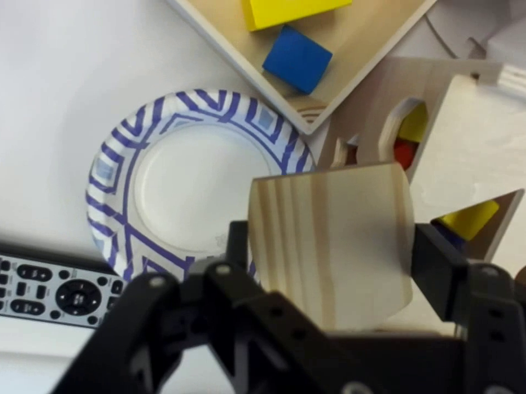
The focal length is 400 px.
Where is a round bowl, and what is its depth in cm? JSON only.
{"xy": [202, 186], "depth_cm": 28.2}
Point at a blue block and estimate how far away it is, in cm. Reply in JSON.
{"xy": [297, 59], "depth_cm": 24.6}
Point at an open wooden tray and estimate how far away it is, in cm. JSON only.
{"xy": [376, 22], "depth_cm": 25.9}
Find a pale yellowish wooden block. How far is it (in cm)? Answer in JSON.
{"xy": [330, 240], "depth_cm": 15.6}
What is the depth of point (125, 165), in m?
0.25
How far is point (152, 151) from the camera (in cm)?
27.0
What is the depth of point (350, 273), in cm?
15.7
